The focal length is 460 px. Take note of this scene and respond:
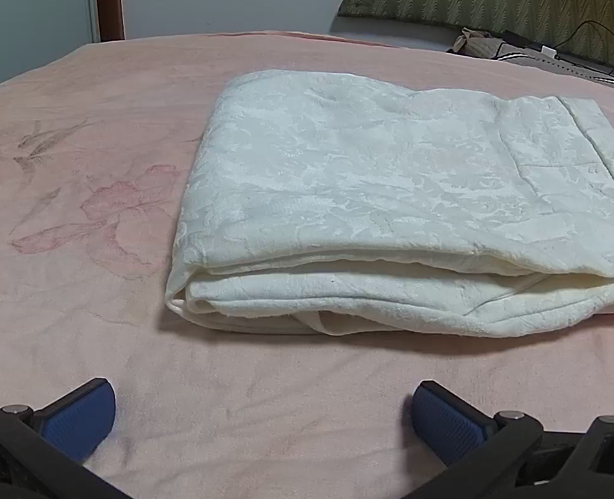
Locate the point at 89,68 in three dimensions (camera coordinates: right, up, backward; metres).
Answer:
(-0.238, 0.207, -0.447)

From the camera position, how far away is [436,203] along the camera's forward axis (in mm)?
198

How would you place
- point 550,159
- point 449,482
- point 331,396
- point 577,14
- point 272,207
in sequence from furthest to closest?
point 577,14, point 550,159, point 272,207, point 331,396, point 449,482

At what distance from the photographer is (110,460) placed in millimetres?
112

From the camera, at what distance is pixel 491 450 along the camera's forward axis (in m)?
0.080

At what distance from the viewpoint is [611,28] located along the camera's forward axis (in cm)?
118.4

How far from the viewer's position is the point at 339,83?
0.289 metres

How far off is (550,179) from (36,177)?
0.951 ft

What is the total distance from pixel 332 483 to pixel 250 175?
0.134 metres

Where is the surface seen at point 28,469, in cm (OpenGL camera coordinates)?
(-4.9, -3.8, -6.4)

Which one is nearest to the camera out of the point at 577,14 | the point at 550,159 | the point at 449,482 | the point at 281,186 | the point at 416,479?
the point at 449,482

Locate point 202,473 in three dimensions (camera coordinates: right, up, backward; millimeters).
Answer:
(-28, -61, -113)

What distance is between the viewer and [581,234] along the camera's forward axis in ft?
0.596

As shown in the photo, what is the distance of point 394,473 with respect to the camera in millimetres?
118

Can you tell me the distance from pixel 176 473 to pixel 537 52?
1.416 meters

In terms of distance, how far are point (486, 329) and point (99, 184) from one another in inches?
8.09

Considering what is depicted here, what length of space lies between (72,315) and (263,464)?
0.303 ft

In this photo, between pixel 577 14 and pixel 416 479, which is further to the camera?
pixel 577 14

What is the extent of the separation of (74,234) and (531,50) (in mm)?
1365

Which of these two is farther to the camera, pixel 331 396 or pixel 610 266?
pixel 610 266

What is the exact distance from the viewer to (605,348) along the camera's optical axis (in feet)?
0.521

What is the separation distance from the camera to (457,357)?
0.502 ft

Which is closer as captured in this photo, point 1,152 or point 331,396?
point 331,396
